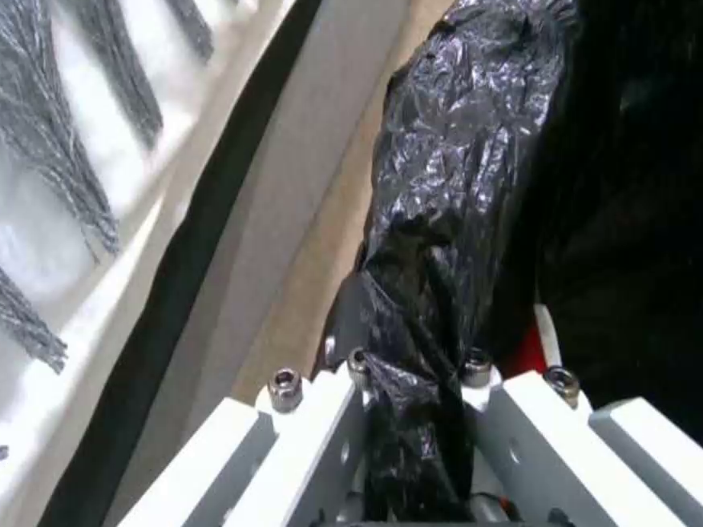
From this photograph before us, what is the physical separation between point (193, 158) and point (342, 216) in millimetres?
334

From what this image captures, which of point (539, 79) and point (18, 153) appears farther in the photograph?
point (18, 153)

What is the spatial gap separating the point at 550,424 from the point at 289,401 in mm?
56

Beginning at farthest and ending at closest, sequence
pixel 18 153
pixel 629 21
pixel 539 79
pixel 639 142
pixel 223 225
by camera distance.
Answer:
1. pixel 223 225
2. pixel 18 153
3. pixel 639 142
4. pixel 629 21
5. pixel 539 79

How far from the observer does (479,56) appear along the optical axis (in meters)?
0.120

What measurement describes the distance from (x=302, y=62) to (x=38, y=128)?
1.263 ft

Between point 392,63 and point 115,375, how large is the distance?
63.3 centimetres

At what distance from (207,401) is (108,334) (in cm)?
27.9

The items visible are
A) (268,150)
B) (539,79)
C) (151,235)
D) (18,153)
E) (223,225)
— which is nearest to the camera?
(539,79)

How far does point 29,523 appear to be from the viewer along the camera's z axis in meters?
0.244

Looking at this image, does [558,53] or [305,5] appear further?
[305,5]

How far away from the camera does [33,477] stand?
0.720ft

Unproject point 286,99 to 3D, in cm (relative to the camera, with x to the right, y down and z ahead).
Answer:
(-8.9, -16.9, 54.0)

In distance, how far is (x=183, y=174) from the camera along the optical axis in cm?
32.0

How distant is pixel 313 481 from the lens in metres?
0.073

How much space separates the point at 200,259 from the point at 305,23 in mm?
306

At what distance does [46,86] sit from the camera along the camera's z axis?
220 mm

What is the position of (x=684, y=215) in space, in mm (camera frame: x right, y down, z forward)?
(149, -16, 170)

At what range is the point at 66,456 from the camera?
0.266 meters

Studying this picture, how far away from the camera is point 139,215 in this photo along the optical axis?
0.275 m

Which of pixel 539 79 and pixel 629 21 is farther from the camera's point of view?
pixel 629 21

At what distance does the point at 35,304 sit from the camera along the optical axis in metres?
0.213

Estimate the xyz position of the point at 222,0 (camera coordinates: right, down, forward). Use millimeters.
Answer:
(-103, -158, 314)
